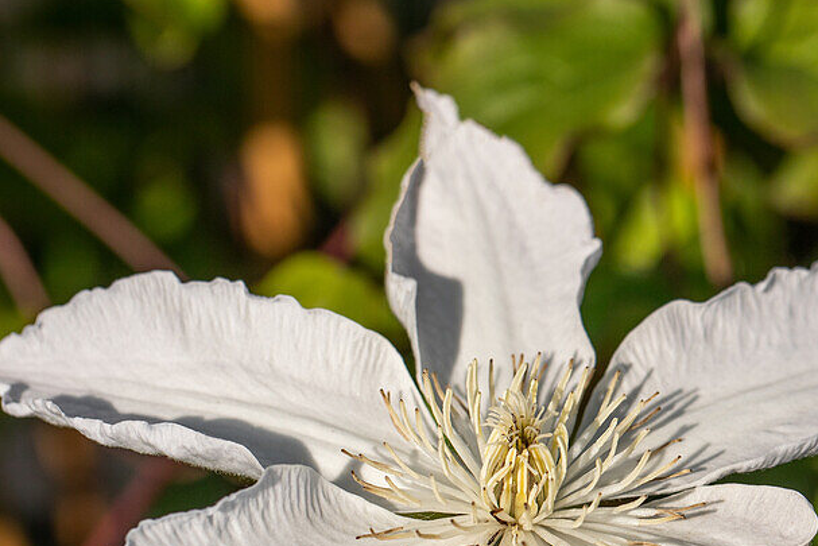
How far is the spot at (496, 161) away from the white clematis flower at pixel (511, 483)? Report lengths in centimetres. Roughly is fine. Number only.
4
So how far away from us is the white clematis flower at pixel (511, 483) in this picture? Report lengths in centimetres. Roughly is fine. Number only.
25
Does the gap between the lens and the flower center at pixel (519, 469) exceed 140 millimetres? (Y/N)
Y
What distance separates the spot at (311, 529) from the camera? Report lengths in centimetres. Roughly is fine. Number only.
23
